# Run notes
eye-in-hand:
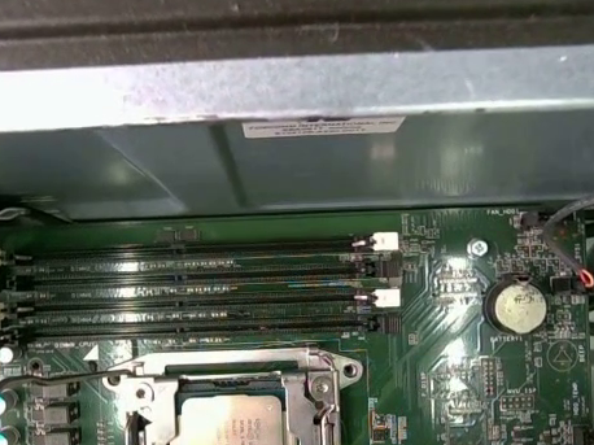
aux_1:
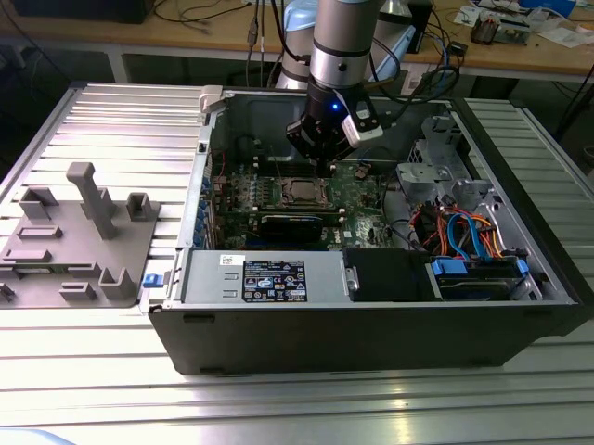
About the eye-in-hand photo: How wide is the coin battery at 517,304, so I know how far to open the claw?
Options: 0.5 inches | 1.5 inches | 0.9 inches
0.9 inches
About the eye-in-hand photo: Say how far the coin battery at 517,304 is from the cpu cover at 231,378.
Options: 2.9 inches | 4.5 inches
4.5 inches
